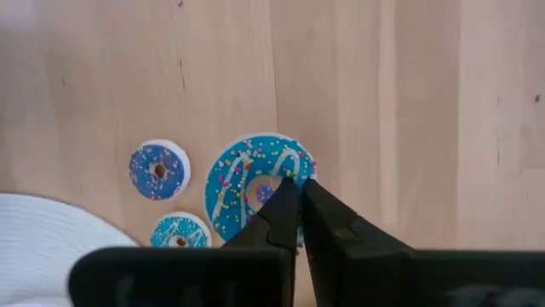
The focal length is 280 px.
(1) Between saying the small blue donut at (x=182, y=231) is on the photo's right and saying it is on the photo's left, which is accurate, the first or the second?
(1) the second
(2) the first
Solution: 1
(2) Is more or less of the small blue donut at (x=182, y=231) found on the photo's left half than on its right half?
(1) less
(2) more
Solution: 2
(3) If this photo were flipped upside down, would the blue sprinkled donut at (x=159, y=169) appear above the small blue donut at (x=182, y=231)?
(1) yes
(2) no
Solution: 2
